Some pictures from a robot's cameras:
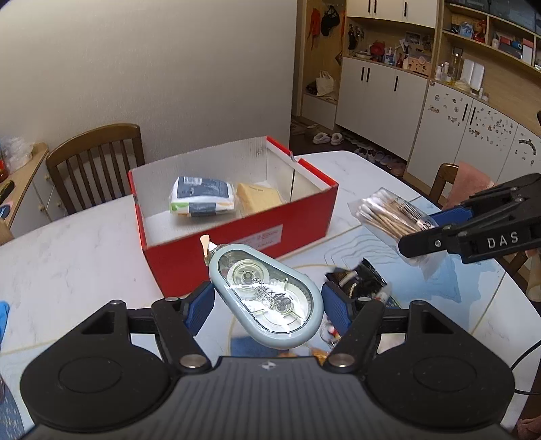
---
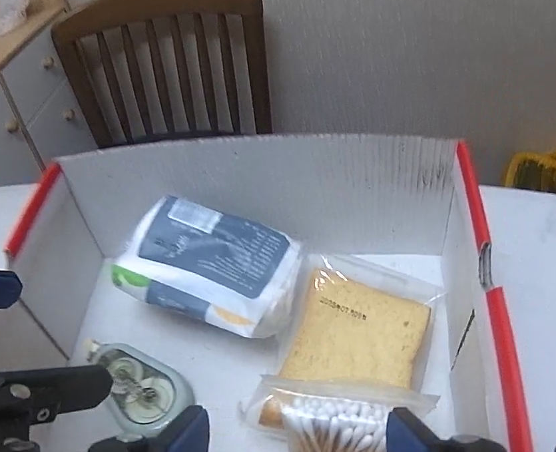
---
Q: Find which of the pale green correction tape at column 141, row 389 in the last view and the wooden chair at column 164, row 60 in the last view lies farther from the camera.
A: The wooden chair
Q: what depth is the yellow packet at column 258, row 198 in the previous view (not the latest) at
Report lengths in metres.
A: 0.433 metres
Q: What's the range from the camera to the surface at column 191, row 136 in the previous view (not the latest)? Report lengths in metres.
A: 1.149 metres
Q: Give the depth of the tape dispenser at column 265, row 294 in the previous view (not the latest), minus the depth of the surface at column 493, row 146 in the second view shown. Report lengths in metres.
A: -1.008 metres
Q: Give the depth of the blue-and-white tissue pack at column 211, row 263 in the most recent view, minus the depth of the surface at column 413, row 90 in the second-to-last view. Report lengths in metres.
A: -1.330 metres
